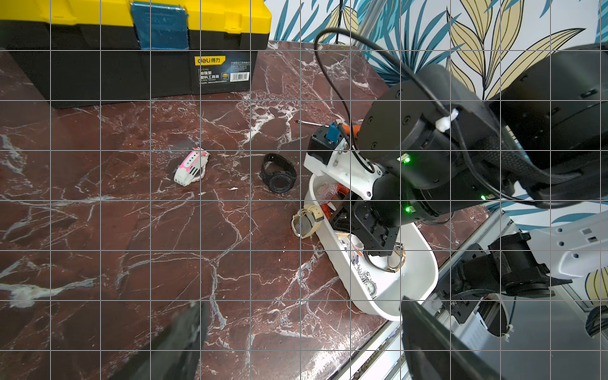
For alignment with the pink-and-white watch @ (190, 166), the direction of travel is left.
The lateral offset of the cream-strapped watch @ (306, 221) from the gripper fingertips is 0.005 m to the right.
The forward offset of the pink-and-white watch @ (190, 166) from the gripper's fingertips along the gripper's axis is 0.235 m.
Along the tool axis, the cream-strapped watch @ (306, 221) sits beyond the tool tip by 0.213 m.
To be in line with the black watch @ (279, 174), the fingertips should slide 0.040 m to the left.
